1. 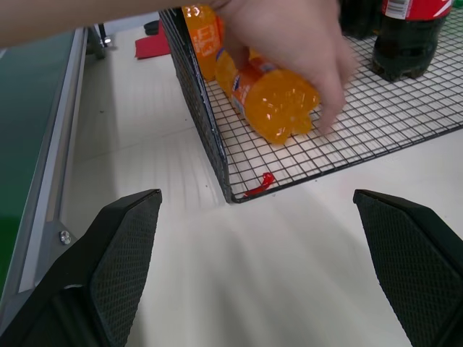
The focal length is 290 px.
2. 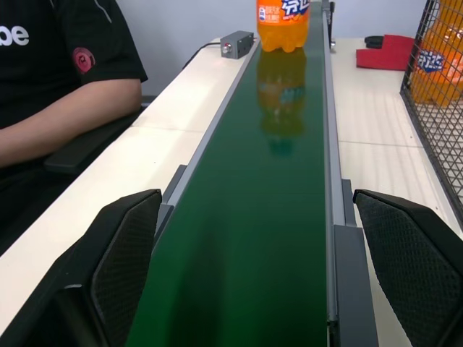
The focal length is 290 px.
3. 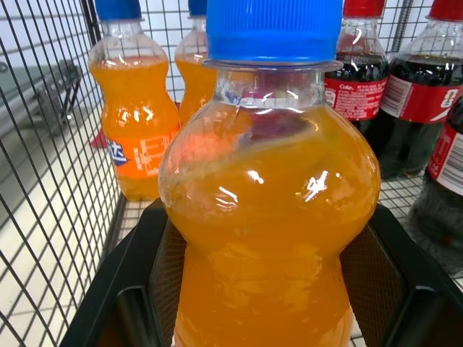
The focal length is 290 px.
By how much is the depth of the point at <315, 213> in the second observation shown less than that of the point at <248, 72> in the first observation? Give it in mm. 111
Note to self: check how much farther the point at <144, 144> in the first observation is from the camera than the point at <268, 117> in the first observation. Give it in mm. 55
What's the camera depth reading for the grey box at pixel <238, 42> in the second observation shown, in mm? 531
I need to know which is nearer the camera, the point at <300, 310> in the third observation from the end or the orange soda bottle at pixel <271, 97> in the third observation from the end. point at <300, 310> in the third observation from the end
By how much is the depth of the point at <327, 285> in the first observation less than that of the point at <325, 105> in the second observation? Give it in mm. 54
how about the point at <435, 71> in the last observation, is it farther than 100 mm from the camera Yes.
